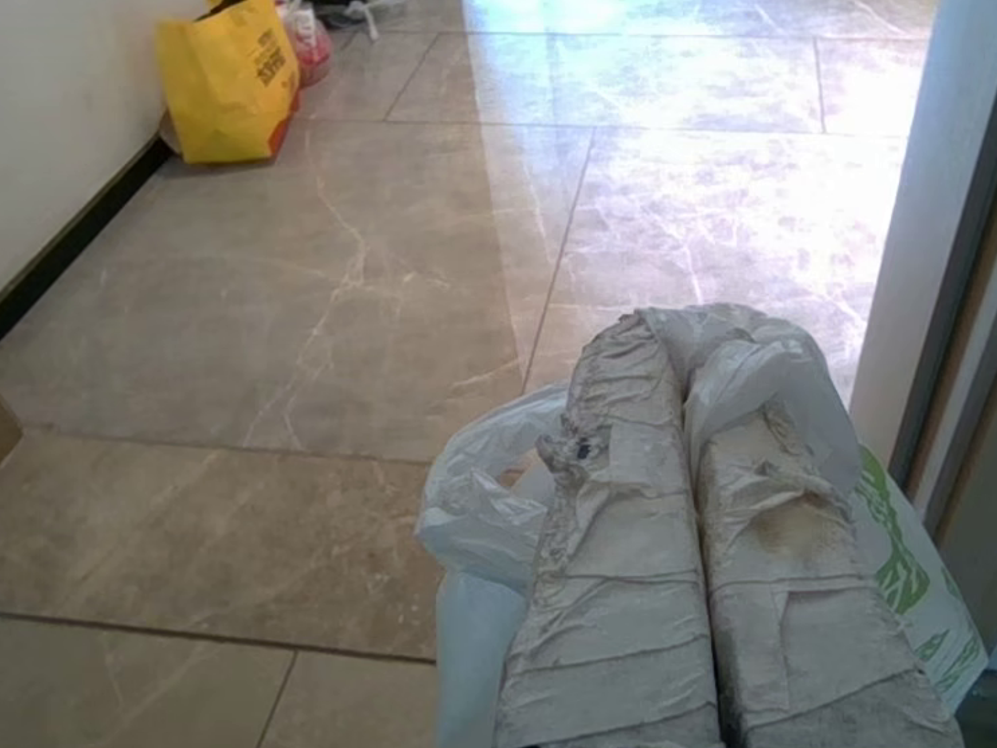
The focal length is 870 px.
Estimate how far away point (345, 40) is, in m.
1.930
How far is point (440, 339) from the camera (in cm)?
120.7
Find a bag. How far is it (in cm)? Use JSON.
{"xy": [224, 55], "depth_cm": 142.7}
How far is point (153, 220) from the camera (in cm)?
144.4
